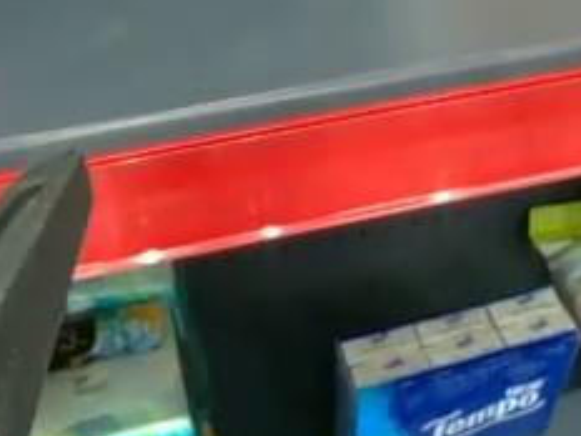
- Depth of pixel (306,119) from the viewer? Answer in a sentence.
- The depth of pixel (306,119) is 11.6 in.
- What's the z-distance of pixel (121,354) from the camera? Answer in a sentence.
- The z-distance from the camera to pixel (121,354) is 20.4 in.
- What's the distance to pixel (341,284) from the camera position? Answer in a sentence.
- The range from the camera to pixel (341,284) is 30.3 in.
- Is it more than 20 in from the camera to pixel (351,256)? Yes or no?
- yes
- Estimate how far from the lens pixel (404,126) is. Answer in a sentence.
- Relative to the camera, pixel (404,126) sits at a depth of 11.7 in.
- How far does pixel (271,294) lie from the point of view of this shot? Answer in a sentence.
- The range from the camera to pixel (271,294) is 30.5 in.
